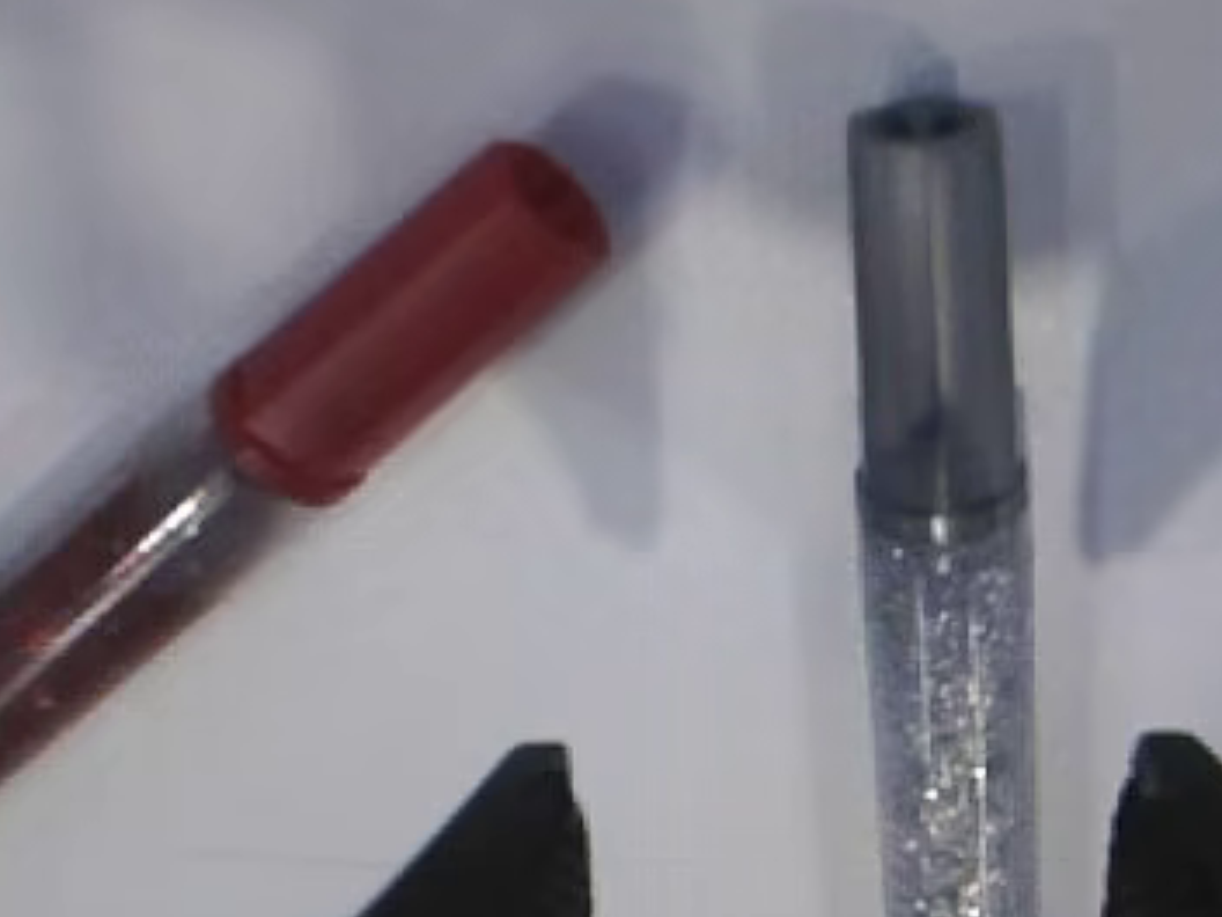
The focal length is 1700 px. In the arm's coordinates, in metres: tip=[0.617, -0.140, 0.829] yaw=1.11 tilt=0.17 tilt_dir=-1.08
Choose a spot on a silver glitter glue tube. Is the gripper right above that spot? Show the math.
Silver glitter glue tube: pixel (942, 814)
Going straight down, the gripper lands at: (859, 596)
Gap right in the image ~ 0.008 m
Gap up in the image ~ -0.021 m
Image right, in the arm's axes = (cos(yaw), sin(yaw)) = (cos(1.11), sin(1.11)) = (0.445, 0.896)
Image up, in the arm's axes = (-sin(yaw), cos(yaw)) = (-0.896, 0.445)
Move = gap right * image right + gap up * image up = 0.008 * (0.445, 0.896) + (-0.021) * (-0.896, 0.445) = (0.022, -0.002) m
Goal = tip + move = (0.617, -0.140) + (0.022, -0.002) = (0.639, -0.142) m
Length of the move = sqrt(0.022**2 + (-0.002)**2) = 0.022 m
Lined up (within 0.02 m)? 0.022 >= 0.02, so no
